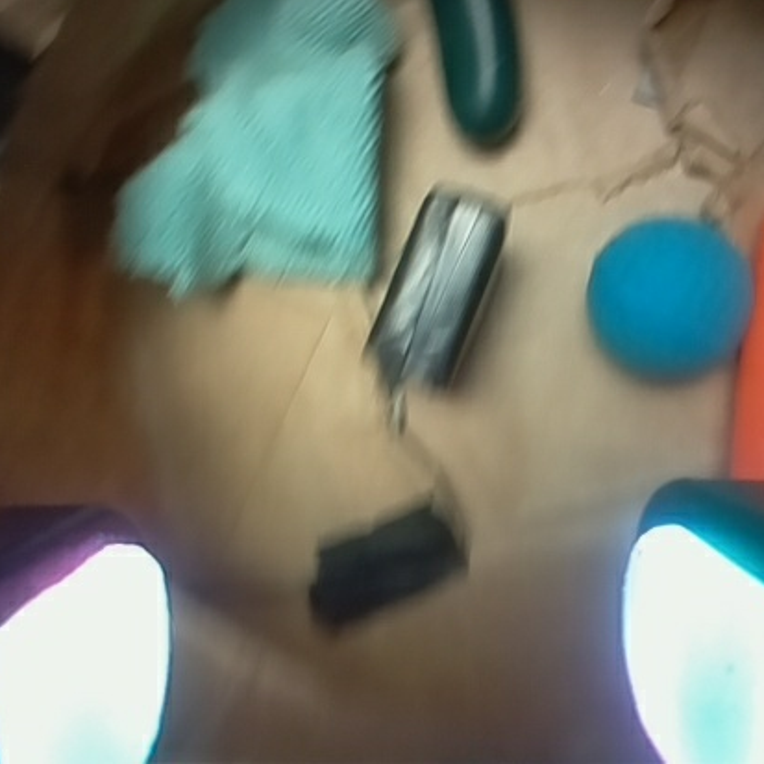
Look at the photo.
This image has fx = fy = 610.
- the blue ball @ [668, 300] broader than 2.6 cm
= Yes.
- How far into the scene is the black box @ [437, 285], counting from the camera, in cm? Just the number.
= 15.2
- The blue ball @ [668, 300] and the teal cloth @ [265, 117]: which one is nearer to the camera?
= blue ball
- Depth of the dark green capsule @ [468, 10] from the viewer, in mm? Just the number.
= 167
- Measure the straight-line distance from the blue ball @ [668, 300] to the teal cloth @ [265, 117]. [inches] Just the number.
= 4.5
